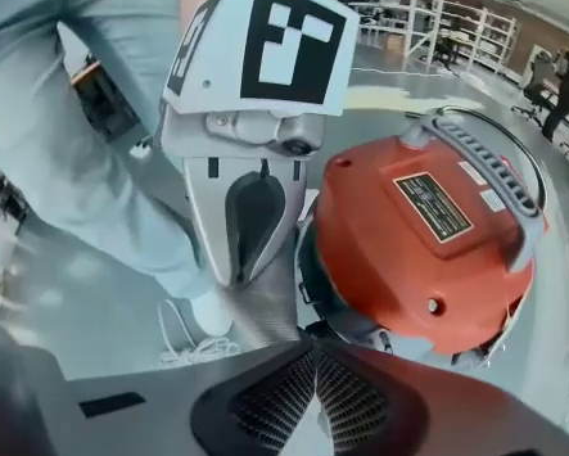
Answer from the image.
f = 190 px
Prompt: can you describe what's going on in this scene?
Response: a gripper camera looks down at a red-topped vacuum cleaner on a pale, shiny floor, with another gripper carrying a black and white marker right beside it. someone in light blue pants is standing on the left, near a bundle of white cord. white shelving and office chairs are in the background.

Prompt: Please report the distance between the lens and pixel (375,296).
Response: 11.8 centimeters.

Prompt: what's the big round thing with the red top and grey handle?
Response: a canister vacuum cleaner

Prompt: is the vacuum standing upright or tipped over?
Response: standing upright

